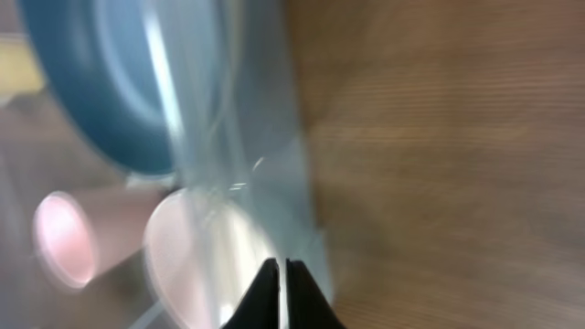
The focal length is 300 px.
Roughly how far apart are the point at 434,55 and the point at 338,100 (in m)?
0.064

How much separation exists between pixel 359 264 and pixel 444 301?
0.061 metres

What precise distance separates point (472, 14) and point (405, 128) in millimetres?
72

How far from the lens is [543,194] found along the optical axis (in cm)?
16.6

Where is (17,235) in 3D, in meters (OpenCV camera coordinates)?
(-0.440, 0.117, 0.476)

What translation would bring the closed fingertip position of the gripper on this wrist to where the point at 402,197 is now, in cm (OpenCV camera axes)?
(7.7, -1.2, 10.6)

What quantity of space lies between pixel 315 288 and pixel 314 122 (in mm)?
159

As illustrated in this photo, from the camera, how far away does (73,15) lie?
0.264 meters

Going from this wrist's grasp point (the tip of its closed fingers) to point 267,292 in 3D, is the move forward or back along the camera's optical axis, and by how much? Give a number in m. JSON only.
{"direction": "back", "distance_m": 0.027}

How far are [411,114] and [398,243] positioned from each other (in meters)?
0.090

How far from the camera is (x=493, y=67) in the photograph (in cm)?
16.5

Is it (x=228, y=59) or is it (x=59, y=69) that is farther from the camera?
(x=59, y=69)

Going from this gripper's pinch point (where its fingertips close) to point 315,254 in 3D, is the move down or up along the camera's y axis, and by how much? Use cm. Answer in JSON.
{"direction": "down", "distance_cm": 3.8}

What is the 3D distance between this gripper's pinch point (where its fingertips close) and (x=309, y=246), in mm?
145

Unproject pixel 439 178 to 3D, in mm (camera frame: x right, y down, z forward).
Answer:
(95, 10, 188)

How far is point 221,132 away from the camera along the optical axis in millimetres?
244

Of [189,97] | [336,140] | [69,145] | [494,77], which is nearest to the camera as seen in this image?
[494,77]

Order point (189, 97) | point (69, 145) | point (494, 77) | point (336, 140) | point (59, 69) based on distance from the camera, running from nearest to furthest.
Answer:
point (494, 77) → point (336, 140) → point (189, 97) → point (59, 69) → point (69, 145)

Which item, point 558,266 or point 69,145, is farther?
point 69,145

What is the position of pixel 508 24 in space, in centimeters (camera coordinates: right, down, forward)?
(11.8, -7.5, 15.8)

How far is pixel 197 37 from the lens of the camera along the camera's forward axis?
0.773 feet

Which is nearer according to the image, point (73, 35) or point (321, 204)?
point (321, 204)

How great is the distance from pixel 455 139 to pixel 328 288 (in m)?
0.148

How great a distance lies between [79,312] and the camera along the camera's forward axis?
43.5cm

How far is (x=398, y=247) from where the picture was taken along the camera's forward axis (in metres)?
0.208

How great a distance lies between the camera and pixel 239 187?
247 millimetres

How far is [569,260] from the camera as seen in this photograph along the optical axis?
0.167 metres
